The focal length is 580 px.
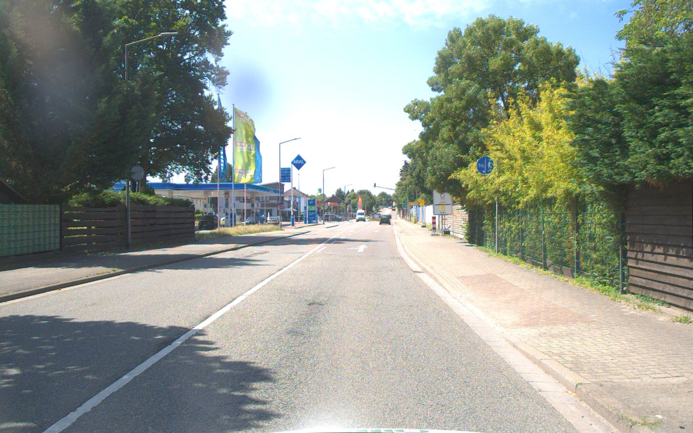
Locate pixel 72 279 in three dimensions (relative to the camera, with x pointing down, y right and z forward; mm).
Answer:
(1494, -6545, 13640)

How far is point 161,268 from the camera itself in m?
17.6

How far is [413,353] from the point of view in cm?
656

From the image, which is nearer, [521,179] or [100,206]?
[521,179]

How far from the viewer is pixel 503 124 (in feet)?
69.2

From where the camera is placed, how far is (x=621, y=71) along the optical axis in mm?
7623

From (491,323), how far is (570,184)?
16.9ft

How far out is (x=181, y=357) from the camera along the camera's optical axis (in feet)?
21.2

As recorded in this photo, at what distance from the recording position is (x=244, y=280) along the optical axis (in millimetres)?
13919

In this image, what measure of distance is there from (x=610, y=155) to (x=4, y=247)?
51.7 ft

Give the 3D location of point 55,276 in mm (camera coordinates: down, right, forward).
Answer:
(1519, -7495, 14719)

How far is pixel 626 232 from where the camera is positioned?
10.3 m

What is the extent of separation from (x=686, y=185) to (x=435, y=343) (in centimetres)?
437

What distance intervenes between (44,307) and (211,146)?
89.8 feet

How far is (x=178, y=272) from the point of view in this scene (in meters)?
16.2

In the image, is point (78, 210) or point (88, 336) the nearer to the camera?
point (88, 336)

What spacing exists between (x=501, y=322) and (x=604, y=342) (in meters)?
1.97

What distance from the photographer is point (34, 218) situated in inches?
706

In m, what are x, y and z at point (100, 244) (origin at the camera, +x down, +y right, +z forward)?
(1.17, -9.66, 22.35)

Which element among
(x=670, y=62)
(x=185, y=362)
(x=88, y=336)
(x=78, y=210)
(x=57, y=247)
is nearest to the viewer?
(x=185, y=362)

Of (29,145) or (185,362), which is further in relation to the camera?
(29,145)

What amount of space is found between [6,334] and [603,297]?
9075 millimetres

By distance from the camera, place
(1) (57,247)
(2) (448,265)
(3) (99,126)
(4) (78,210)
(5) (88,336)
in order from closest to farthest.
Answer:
(5) (88,336) → (2) (448,265) → (3) (99,126) → (1) (57,247) → (4) (78,210)
